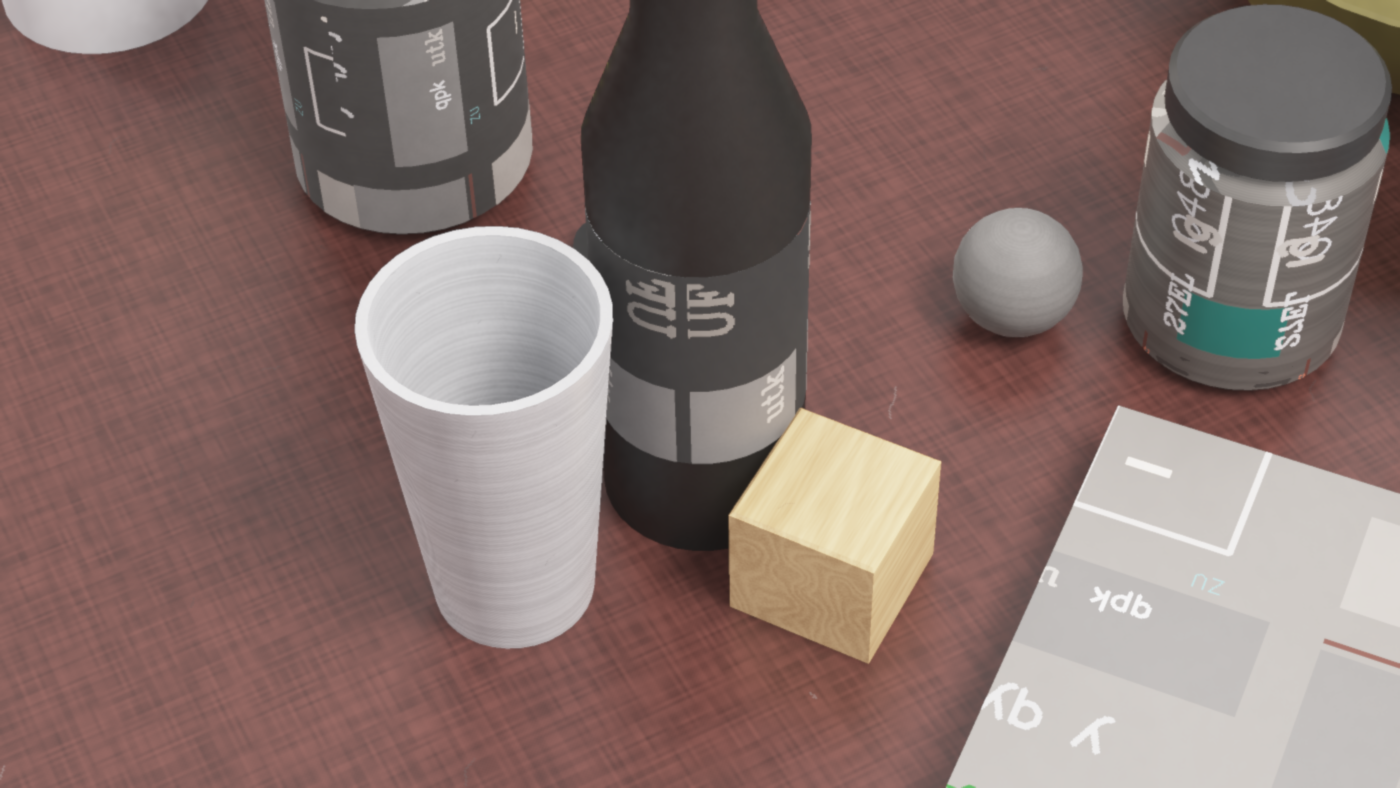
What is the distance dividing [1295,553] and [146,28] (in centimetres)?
43.7

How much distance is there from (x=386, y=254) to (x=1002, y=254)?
20.1cm

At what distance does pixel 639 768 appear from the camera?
0.699m

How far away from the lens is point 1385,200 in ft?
2.754

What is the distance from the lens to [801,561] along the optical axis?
27.59 inches

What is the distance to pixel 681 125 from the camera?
24.92 inches

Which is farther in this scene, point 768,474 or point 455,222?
point 455,222

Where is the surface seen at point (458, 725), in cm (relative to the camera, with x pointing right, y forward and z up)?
(-6.7, 70.9, -9.2)

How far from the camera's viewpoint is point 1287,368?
774mm

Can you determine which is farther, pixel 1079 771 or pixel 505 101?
pixel 505 101

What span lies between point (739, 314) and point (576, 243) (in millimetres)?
162

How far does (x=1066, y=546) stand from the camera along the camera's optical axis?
719mm

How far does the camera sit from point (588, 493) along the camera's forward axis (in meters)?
0.689

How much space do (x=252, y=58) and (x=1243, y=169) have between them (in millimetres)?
360

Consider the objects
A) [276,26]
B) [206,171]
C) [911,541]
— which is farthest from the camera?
[206,171]

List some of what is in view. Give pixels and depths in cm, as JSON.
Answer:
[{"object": "cup", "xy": [499, 462], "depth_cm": 65.2}, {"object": "jar", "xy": [1256, 196], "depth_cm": 72.0}]

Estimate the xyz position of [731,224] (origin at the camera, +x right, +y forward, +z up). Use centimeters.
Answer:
(0.8, 64.9, 4.3)

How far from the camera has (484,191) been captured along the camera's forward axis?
0.827 m
